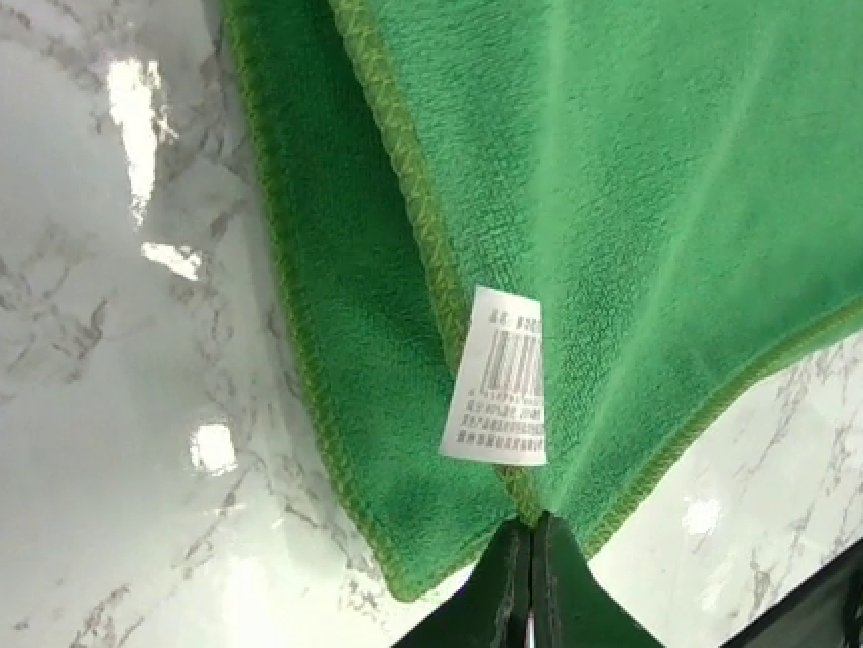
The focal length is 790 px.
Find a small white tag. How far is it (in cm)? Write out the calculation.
Position in the image: (499, 394)
Opposite edges: (490, 462), (528, 299)
Apparent size = √((528 − 490)² + (462 − 299)²) = 167 px
Real size ≈ 2.9 cm
Depth = focal length × real size / apparent size = 790 × 2.9 / 167 = 13.7 cm
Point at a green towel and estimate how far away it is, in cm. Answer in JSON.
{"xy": [722, 154], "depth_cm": 21.2}
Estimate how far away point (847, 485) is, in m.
0.401
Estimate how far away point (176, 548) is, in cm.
15.8
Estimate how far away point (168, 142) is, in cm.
12.7
